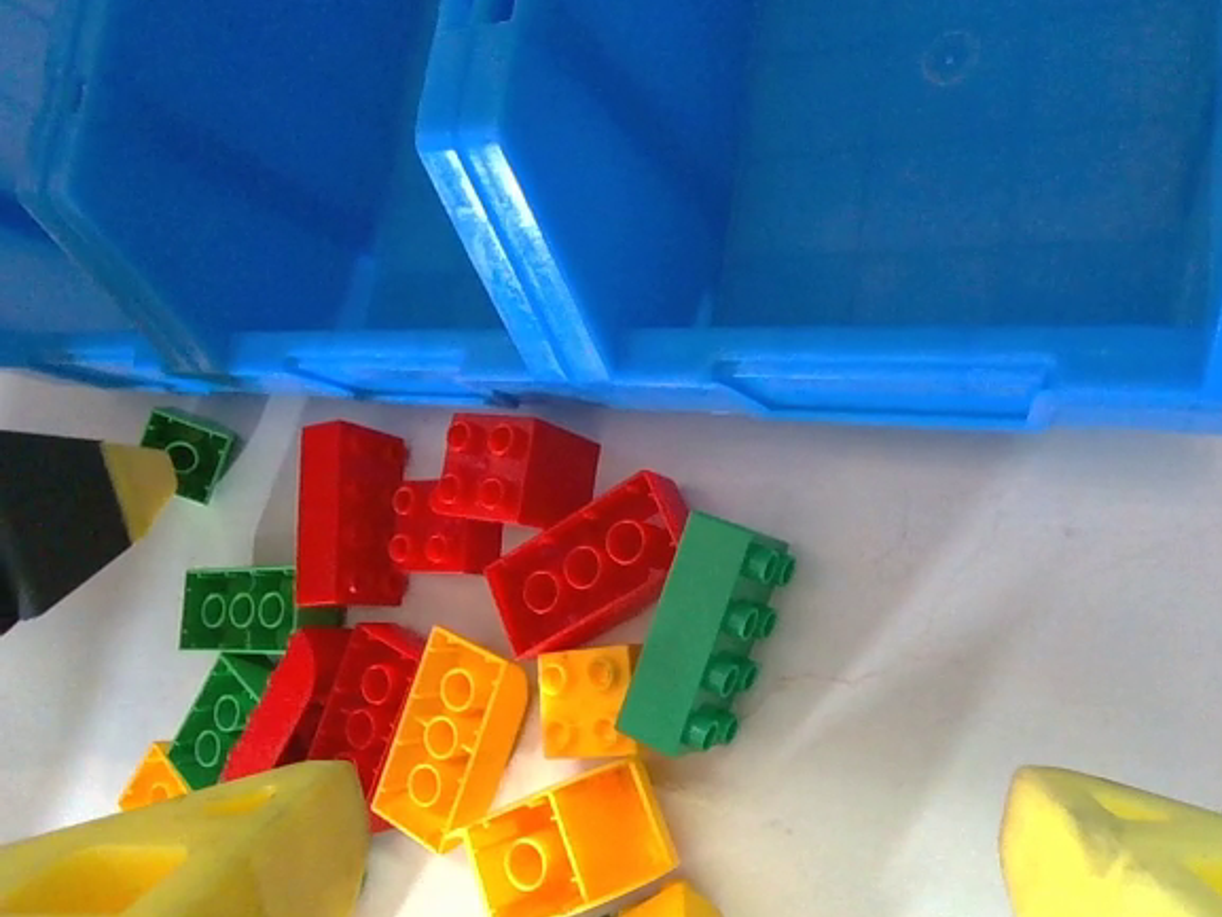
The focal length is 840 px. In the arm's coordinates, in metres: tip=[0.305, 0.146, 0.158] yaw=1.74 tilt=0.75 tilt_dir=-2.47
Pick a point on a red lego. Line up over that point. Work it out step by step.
Red lego: pixel (596, 568)
Going straight down, the gripper lands at: (906, 718)
Gap right in the image ≈ -0.086 m
Gap up in the image ≈ 0.041 m
Image right, in the arm's axes = (cos(yaw), sin(yaw)) = (cos(1.74), sin(1.74)) = (-0.168, 0.986)
Image up, in the arm's axes = (-sin(yaw), cos(yaw)) = (-0.986, -0.168)
Move = gap right × image right + gap up × image up = -0.086 × (-0.168, 0.986) + 0.041 × (-0.986, -0.168) = (-0.026, -0.092) m
Target = tip + move = (0.305, 0.146) + (-0.026, -0.092) = (0.279, 0.054) m
Length of the move = √((-0.026)² + (-0.092)²) = 0.096 m
Lined up to begin with (within 0.02 m)? 0.096 ≥ 0.02, so no
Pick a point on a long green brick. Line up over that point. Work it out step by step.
Long green brick: pixel (731, 568)
Going straight down, the gripper lands at: (906, 718)
Gap right in the image ≈ -0.038 m
Gap up in the image ≈ 0.039 m
Image right, in the arm's axes = (cos(yaw), sin(yaw)) = (cos(1.74), sin(1.74)) = (-0.168, 0.986)
Image up, in the arm's axes = (-sin(yaw), cos(yaw)) = (-0.986, -0.168)
Move = gap right × image right + gap up × image up = -0.038 × (-0.168, 0.986) + 0.039 × (-0.986, -0.168) = (-0.032, -0.044) m
Target = tip + move = (0.305, 0.146) + (-0.032, -0.044) = (0.273, 0.102) m
Length of the move = √((-0.032)² + (-0.044)²) = 0.054 m
Lined up to begin with (within 0.02 m)? 0.054 ≥ 0.02, so no
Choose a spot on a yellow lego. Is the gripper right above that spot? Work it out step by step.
Yellow lego: pixel (462, 716)
Going straight down, the gripper lands at: (906, 718)
Gap right in the image ≈ -0.135 m
Gap up in the image ≈ -0.003 m
Image right, in the arm's axes = (cos(yaw), sin(yaw)) = (cos(1.74), sin(1.74)) = (-0.168, 0.986)
Image up, in the arm's axes = (-sin(yaw), cos(yaw)) = (-0.986, -0.168)
Move = gap right × image right + gap up × image up = -0.135 × (-0.168, 0.986) + (-0.003) × (-0.986, -0.168) = (0.026, -0.133) m
Target = tip + move = (0.305, 0.146) + (0.026, -0.133) = (0.331, 0.013) m
Length of the move = √(0.026² + (-0.133)²) = 0.136 m
Lined up (within 0.02 m)? 0.136 ≥ 0.02, so no
